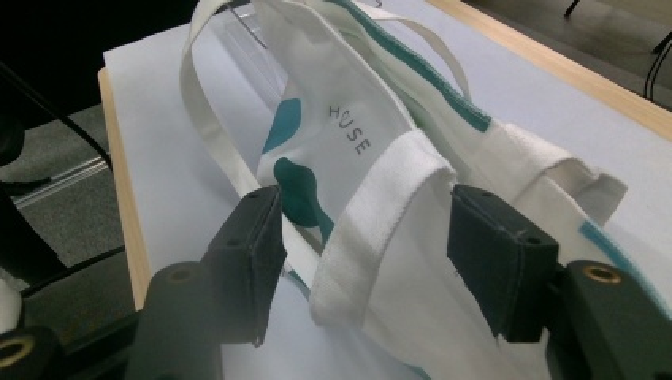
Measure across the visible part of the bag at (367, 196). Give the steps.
Real size ≈ 23.0 cm
Edges: (302, 279), (463, 76)
Size in pixels = √((463 − 302)² + (279 − 76)²) = 259 px
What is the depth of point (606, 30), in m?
1.559
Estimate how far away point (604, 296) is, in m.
0.061
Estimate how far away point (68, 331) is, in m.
0.378
